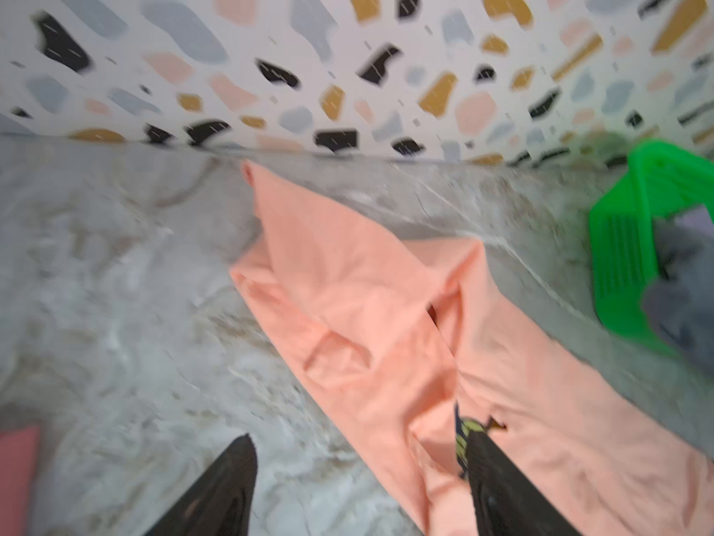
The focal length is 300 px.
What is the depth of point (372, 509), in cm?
26.3
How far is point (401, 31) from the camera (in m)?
0.276
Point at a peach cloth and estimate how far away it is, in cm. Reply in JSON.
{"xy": [340, 287], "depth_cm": 26.5}
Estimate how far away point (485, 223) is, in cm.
40.0
